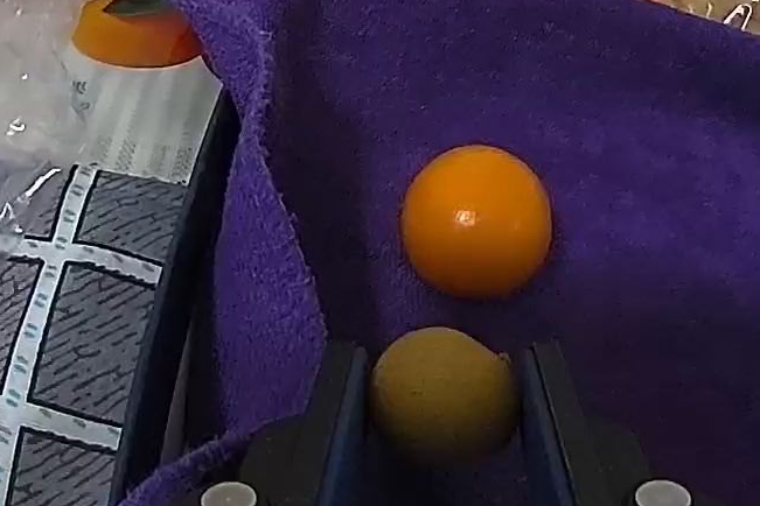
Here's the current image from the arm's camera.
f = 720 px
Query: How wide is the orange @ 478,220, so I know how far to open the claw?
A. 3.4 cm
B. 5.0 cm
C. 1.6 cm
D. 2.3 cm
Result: A. 3.4 cm
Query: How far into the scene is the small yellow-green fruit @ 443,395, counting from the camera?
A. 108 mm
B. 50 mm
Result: A. 108 mm
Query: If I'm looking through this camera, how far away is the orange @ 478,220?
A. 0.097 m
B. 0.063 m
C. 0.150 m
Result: C. 0.150 m
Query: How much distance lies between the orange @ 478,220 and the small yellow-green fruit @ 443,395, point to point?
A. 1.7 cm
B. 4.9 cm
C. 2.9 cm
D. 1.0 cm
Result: B. 4.9 cm
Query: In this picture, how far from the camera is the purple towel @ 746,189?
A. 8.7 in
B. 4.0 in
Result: A. 8.7 in
